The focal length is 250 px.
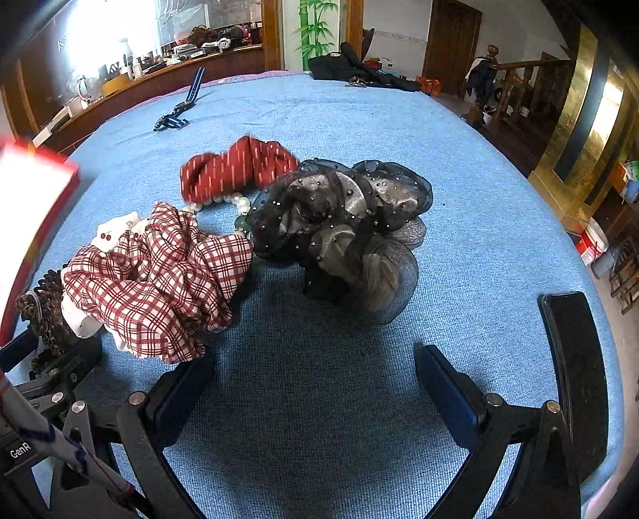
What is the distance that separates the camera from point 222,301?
101 millimetres

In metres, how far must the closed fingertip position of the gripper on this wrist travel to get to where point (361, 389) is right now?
0.036

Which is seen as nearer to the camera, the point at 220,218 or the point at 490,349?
the point at 490,349

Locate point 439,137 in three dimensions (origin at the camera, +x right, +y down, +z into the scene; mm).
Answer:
(164, -182, 255)

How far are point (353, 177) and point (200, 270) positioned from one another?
7.8 centimetres

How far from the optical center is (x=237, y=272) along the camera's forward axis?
0.344 feet

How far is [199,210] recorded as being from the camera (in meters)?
0.169

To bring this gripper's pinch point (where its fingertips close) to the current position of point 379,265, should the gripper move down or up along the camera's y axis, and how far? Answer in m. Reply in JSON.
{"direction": "up", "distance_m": 0.041}

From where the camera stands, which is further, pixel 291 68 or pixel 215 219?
pixel 291 68

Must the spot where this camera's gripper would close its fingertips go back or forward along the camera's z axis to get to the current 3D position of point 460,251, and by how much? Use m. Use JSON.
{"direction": "forward", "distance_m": 0.021}

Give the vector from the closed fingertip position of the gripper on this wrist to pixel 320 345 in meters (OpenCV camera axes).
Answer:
(0.001, -0.003, -0.012)

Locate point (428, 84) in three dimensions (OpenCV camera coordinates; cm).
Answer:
(180.7, -306.2, 269.8)

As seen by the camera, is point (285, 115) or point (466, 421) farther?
point (285, 115)

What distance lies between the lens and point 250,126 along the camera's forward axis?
0.256 metres

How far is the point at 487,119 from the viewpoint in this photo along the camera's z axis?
5.956ft

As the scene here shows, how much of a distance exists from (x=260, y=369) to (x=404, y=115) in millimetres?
372

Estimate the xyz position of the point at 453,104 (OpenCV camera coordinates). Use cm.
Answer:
(211.7, -262.7, 262.9)

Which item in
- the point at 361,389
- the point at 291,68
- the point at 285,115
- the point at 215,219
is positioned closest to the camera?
the point at 361,389

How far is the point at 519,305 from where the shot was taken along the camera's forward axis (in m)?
0.126

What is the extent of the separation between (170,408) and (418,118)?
1.369ft

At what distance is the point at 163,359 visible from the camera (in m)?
0.083

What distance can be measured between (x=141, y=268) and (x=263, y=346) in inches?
2.73

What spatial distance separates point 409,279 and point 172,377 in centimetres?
10.7

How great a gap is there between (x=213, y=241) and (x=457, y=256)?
14.9 centimetres

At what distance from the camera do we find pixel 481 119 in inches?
73.21

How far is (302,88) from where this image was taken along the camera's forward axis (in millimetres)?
364

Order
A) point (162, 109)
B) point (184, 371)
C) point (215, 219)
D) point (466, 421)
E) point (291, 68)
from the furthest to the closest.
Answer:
point (291, 68), point (162, 109), point (215, 219), point (184, 371), point (466, 421)
